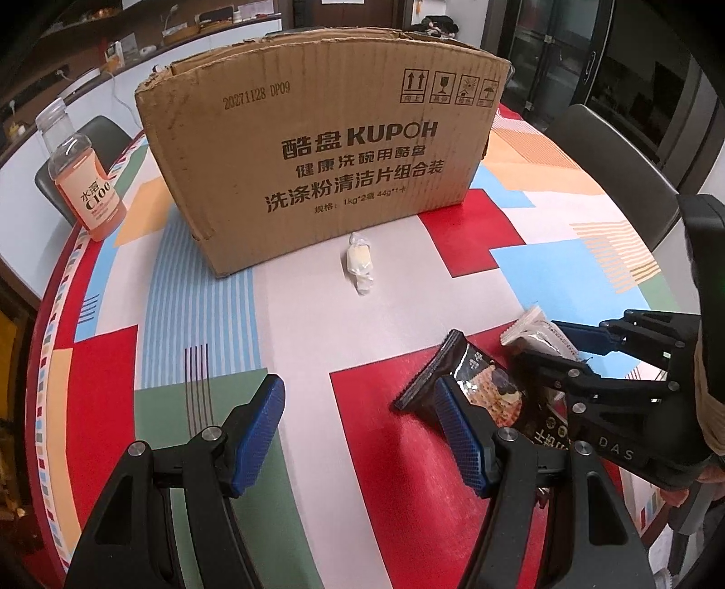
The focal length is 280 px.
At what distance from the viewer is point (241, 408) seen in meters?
0.094

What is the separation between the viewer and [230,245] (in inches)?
6.75

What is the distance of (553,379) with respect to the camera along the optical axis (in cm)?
12.6

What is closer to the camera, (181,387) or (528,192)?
(181,387)

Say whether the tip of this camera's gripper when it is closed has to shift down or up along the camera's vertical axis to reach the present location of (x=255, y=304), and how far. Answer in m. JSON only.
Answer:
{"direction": "up", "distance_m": 0.037}

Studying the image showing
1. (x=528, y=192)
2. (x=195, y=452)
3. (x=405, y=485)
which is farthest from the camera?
(x=528, y=192)

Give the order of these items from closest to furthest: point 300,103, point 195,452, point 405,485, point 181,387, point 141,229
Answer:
point 195,452, point 300,103, point 405,485, point 181,387, point 141,229

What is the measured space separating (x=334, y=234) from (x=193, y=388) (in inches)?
6.03

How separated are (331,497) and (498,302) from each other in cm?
17.5

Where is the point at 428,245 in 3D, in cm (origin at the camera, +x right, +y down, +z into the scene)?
(5.6, -5.1, 21.8)

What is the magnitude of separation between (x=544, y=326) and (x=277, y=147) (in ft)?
0.655

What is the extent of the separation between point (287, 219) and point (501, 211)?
8.35 inches

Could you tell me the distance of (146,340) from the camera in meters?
0.168

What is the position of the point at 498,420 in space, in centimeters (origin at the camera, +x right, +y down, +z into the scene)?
(7.8, 6.4, 13.5)

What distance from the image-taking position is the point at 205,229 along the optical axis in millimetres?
150

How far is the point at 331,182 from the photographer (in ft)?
0.542

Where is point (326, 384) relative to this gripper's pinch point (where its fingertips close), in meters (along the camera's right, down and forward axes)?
(-0.019, 0.011, 0.031)

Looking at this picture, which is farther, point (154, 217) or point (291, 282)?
point (154, 217)

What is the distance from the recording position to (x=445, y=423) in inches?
4.07

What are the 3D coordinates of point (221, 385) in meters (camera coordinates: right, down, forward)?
(-0.088, 0.049, 0.157)

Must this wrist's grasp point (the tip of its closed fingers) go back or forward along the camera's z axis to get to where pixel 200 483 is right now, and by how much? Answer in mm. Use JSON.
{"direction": "back", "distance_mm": 77}

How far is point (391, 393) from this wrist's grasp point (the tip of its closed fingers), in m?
0.038

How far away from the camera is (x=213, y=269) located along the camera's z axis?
181 mm

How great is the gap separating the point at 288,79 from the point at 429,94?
8.5cm

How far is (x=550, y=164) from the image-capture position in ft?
1.085

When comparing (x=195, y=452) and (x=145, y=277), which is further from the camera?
(x=145, y=277)

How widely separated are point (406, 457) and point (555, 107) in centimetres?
179.5
